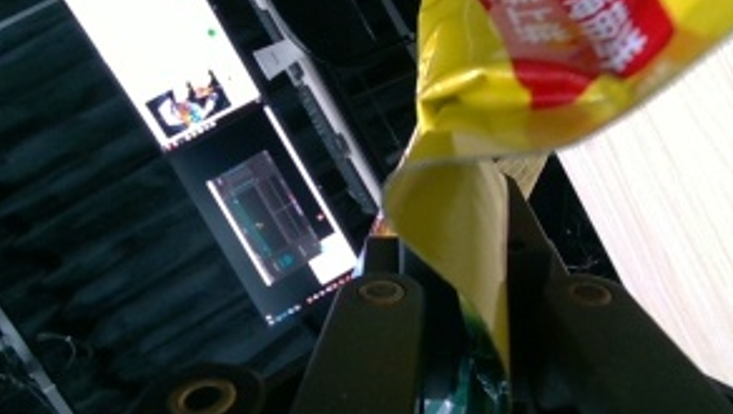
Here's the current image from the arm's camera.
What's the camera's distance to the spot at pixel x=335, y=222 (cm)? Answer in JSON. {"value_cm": 181.5}
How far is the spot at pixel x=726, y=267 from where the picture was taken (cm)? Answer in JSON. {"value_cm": 39.3}
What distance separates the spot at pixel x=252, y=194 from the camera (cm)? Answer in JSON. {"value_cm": 181.4}
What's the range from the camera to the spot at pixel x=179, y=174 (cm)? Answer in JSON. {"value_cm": 180.7}
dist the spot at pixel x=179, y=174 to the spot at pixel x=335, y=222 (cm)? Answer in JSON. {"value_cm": 51.8}
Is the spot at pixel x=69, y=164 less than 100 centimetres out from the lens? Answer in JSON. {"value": false}
